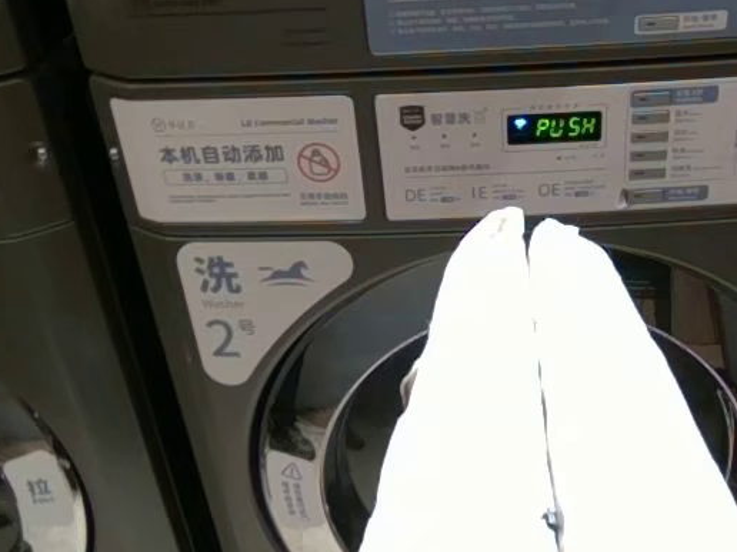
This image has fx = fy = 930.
Which one is closer up, the surface at (x=182, y=532) or the surface at (x=383, y=113)? Use a full sentence. Of the two, the surface at (x=182, y=532) and the surface at (x=383, y=113), the one nearest the camera is the surface at (x=383, y=113).
Does the camera see the surface at (x=49, y=32) from a shorter distance than the surface at (x=186, y=475)? Yes or no? yes
depth from camera for the surface at (x=673, y=294)
Use a full sentence. The camera sees the surface at (x=673, y=294) at a depth of 78.2cm.
Q: distance between the surface at (x=383, y=113) and the surface at (x=717, y=204)? Use a full sentence. The estimated distance from the surface at (x=717, y=204) to the surface at (x=383, y=113) is 27.1cm.
i need the depth for the surface at (x=717, y=204)
Use a full sentence. The picture puts the surface at (x=717, y=204) at a depth of 72.4cm.
Quick one: depth of the surface at (x=580, y=214)? Use a full sentence. Along the camera's viewing axis, the surface at (x=580, y=214) is 72.2cm out.
